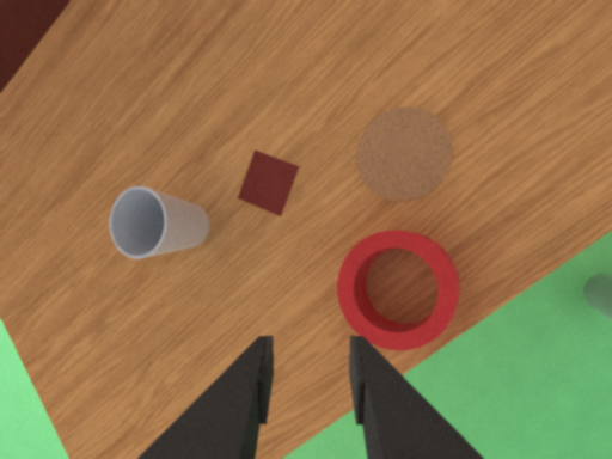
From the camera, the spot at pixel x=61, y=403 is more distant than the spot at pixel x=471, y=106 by 18.6 centimetres.
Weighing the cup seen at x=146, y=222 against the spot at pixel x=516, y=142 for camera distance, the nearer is the spot at pixel x=516, y=142.
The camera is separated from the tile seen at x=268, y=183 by 49.9 centimetres.
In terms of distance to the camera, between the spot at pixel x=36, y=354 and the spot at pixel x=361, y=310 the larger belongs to the spot at pixel x=36, y=354.
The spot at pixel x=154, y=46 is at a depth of 56.7 centimetres.
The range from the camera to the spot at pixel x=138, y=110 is 57.4 centimetres.
